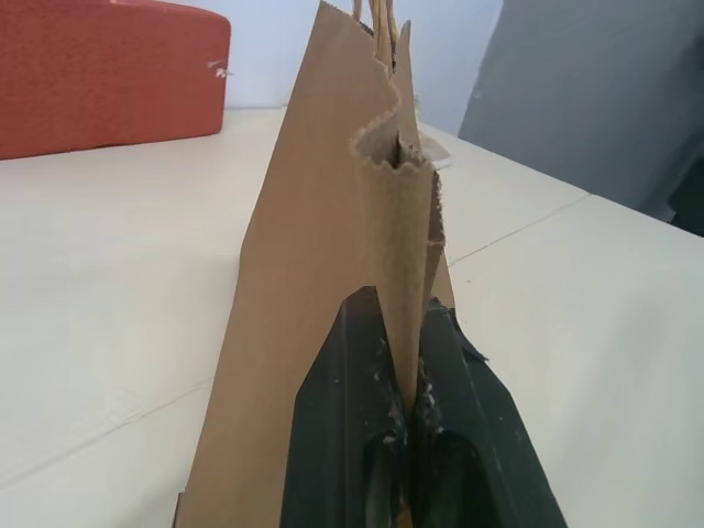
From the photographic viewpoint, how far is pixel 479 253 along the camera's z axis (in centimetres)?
38.6

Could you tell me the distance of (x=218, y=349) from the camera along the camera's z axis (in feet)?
0.784

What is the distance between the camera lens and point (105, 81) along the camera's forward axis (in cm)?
39.2

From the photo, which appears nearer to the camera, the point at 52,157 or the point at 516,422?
the point at 516,422

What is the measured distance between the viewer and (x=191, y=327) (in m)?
0.249

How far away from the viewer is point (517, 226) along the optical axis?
45.6 cm

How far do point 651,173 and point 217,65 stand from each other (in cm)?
87.8

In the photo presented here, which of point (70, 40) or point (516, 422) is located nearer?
point (516, 422)

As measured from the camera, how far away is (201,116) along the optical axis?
48.1cm

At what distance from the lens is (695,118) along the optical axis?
2.713 feet

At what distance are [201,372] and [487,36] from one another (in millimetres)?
970

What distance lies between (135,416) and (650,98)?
3.357 ft

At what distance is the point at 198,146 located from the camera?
47.5cm

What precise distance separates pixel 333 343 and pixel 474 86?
1.053m

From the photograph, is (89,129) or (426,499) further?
(89,129)

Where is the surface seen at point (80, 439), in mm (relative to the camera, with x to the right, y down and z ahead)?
(-114, 73, 182)

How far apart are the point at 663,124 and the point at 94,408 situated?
1044 mm

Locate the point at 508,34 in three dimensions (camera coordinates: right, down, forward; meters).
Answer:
(0.330, -0.486, 0.897)

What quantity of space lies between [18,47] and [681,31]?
101.4 cm

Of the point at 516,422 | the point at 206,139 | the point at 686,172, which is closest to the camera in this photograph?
the point at 516,422

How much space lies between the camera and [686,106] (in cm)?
82.5

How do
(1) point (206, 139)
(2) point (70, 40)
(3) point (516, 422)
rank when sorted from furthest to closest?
1. (1) point (206, 139)
2. (2) point (70, 40)
3. (3) point (516, 422)

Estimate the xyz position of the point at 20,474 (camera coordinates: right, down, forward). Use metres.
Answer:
(-0.128, 0.081, 0.167)
